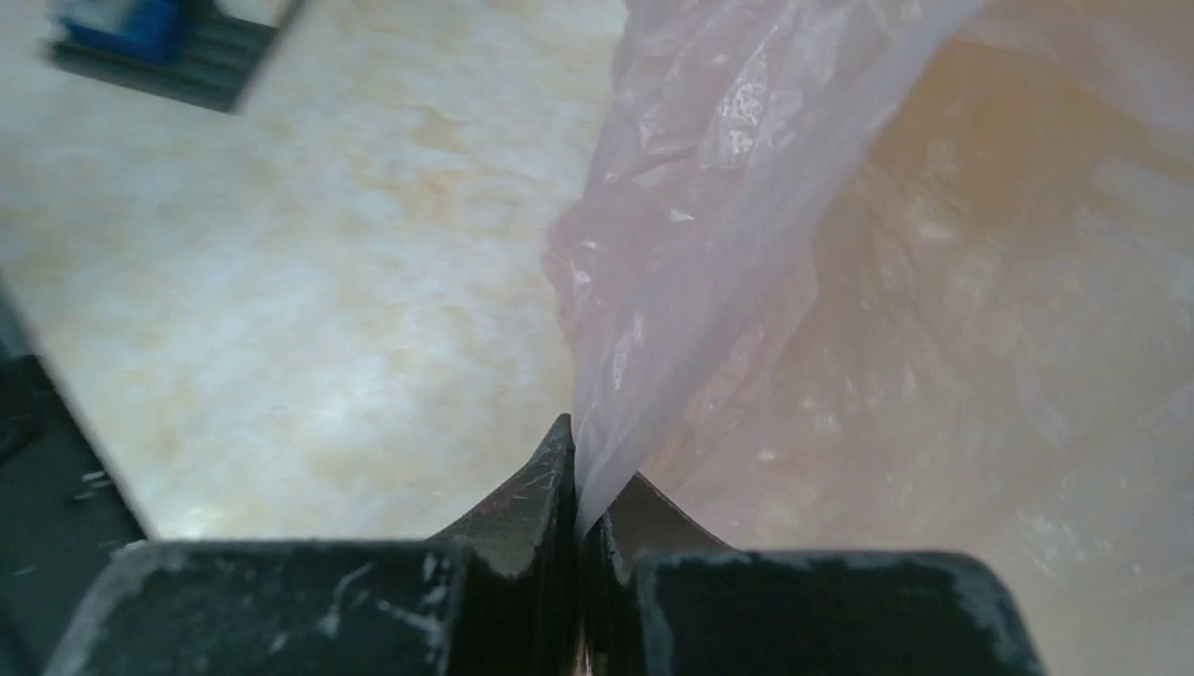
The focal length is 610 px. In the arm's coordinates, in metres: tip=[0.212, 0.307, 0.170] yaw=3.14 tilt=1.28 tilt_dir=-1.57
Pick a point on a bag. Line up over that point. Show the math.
Bag: pixel (868, 261)
Where the gripper would land: (586, 514)
Offset right in the image ≈ 0.151 m
Offset up in the image ≈ 0.130 m
Image right, in the arm's axes = (cos(yaw), sin(yaw)) = (cos(3.14), sin(3.14)) = (-1.000, 0.002)
Image up, in the arm's axes = (-sin(yaw), cos(yaw)) = (-0.002, -1.000)
Move = offset right * image right + offset up * image up = 0.151 * (-1.000, 0.002) + 0.130 * (-0.002, -1.000) = (-0.151, -0.130) m
Target = tip + move = (0.212, 0.307) + (-0.151, -0.130) = (0.061, 0.177) m
Length of the move = sqrt((-0.151)^2 + (-0.130)^2) = 0.199 m
Lined up already (within 0.02 m)? 0.199 >= 0.02, so no
